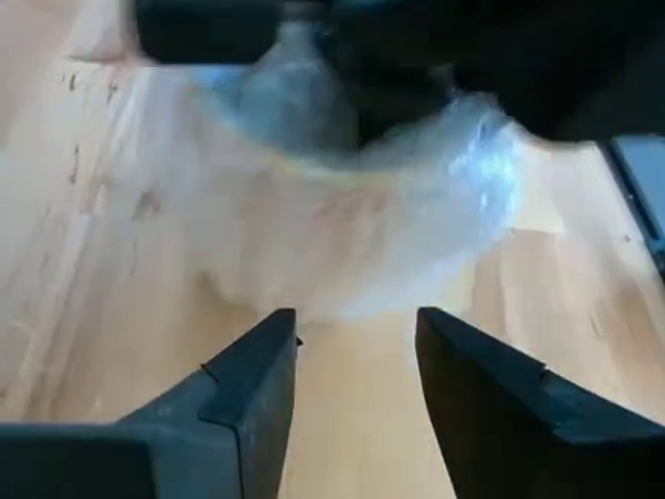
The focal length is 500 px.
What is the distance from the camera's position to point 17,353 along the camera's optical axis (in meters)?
0.178

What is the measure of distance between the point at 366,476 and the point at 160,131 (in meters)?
0.197

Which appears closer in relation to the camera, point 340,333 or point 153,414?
point 153,414

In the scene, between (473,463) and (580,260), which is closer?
(473,463)

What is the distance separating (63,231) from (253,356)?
0.170 metres

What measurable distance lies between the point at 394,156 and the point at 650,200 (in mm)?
275

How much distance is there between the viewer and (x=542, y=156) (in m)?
0.332

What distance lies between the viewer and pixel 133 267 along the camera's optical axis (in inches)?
8.30

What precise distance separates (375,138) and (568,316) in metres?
0.174

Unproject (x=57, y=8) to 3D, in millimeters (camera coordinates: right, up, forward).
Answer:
(-174, 152, 301)

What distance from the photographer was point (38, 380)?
0.574ft

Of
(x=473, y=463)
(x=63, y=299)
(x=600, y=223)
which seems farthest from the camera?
(x=600, y=223)

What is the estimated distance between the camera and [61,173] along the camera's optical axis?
0.755 feet

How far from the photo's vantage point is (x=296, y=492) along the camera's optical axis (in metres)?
0.176

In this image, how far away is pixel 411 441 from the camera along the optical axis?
198mm

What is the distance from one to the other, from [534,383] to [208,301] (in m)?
0.163

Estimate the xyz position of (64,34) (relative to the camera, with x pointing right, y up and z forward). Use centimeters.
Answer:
(-16.2, 13.0, 28.9)

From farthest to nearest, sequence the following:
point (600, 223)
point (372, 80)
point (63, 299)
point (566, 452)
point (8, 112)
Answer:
point (600, 223)
point (8, 112)
point (63, 299)
point (372, 80)
point (566, 452)

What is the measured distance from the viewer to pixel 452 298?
0.803ft

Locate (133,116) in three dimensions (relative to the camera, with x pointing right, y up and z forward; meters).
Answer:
(-0.108, 0.072, 0.263)

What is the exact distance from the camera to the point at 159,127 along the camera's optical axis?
0.862 ft

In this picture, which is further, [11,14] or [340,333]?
[11,14]

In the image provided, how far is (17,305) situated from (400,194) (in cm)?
15.6
